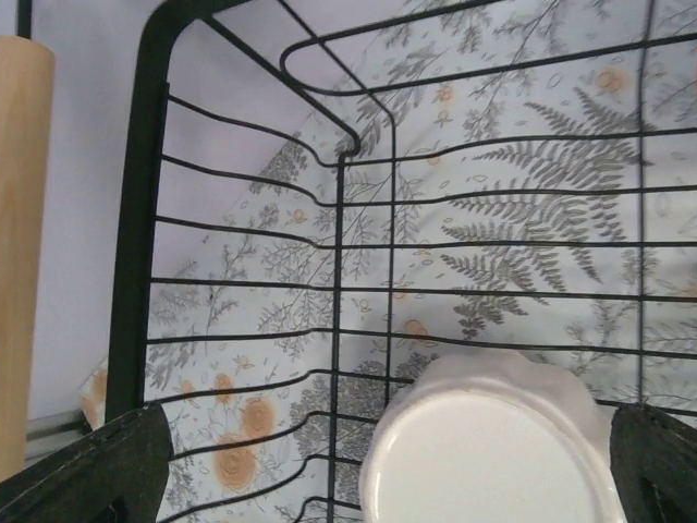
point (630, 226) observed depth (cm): 24.1
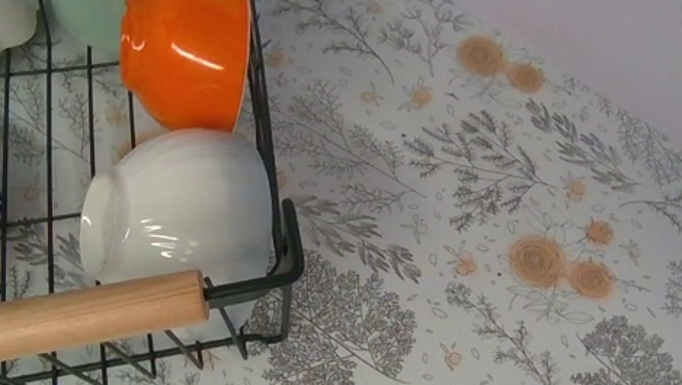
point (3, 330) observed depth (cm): 20.2
